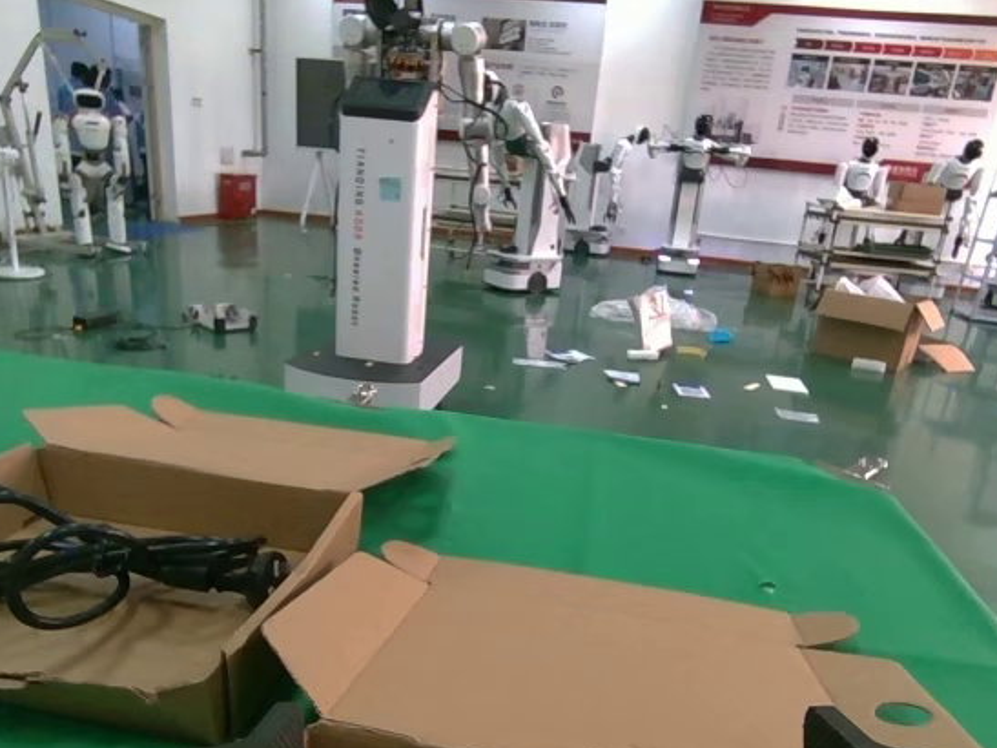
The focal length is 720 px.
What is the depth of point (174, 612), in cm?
42.5
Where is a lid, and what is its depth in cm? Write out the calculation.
Position in the image: (336, 462)
Endpoints: (28, 410), (408, 470)
Size in pixels = sqrt((408 - 28)^2 + (470 - 410)^2) = 385 px
True size: about 30.5 cm
Depth = focal length * true size / size in pixels = 720 * 30.5 / 385 = 57.0 cm
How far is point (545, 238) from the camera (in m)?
5.564
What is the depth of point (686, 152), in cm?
639.0
